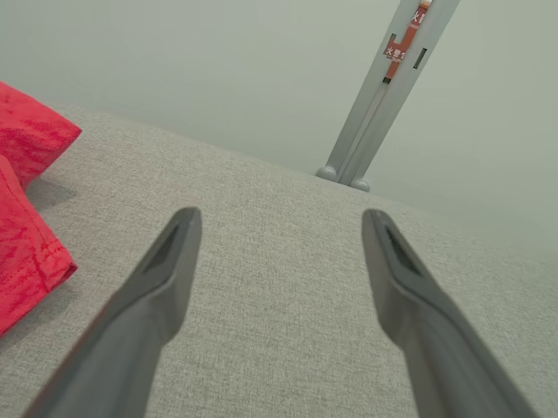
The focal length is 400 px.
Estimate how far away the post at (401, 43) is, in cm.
65.1
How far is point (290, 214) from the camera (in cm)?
35.8
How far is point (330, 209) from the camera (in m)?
0.39
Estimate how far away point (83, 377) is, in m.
0.06
